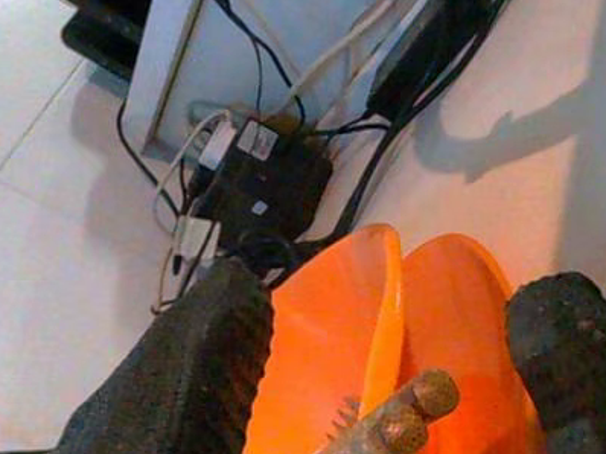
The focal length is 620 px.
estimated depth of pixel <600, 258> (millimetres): 201
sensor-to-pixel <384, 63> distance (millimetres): 531
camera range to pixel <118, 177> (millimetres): 824
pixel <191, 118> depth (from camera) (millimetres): 769
